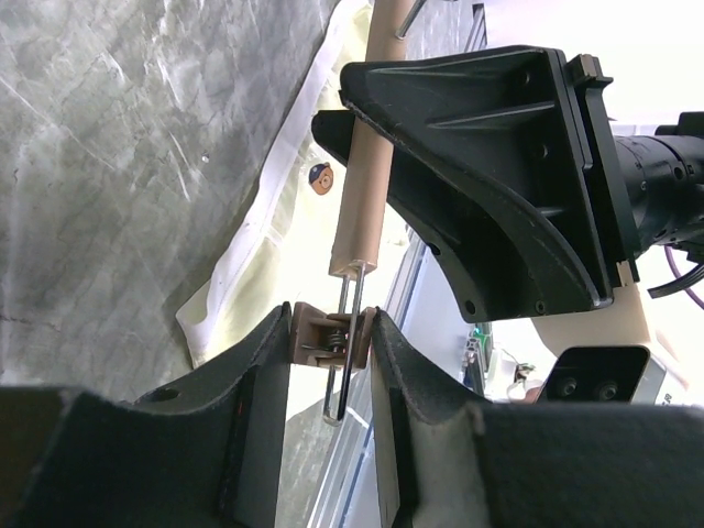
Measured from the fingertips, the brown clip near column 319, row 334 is 3.5 centimeters away.
